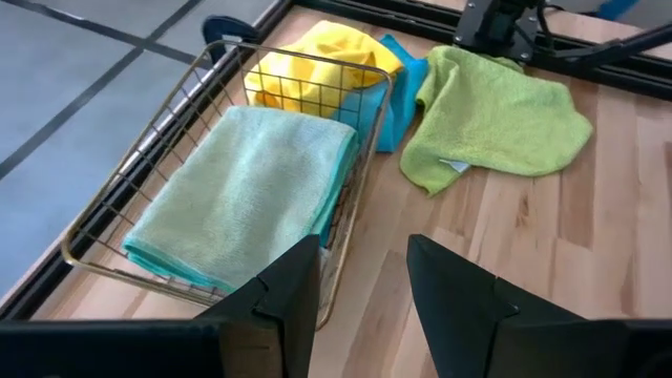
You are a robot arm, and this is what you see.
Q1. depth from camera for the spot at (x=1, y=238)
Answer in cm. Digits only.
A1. 130.2

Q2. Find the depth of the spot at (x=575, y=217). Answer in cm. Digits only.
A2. 42.0

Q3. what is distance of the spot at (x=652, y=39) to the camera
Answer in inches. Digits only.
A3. 18.9

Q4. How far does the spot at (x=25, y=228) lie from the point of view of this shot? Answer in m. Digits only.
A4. 1.322

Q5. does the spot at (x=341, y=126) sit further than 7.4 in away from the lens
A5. yes

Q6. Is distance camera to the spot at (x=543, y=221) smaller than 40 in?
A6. yes

